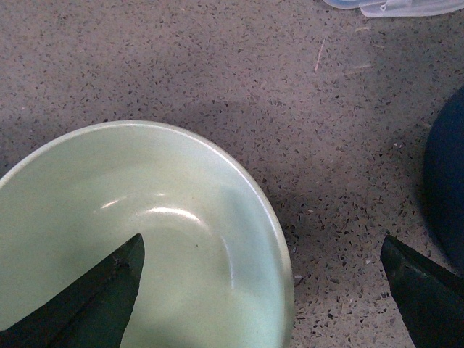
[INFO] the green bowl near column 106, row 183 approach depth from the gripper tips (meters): 0.05
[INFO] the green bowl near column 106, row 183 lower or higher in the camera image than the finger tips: higher
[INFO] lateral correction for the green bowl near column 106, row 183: left
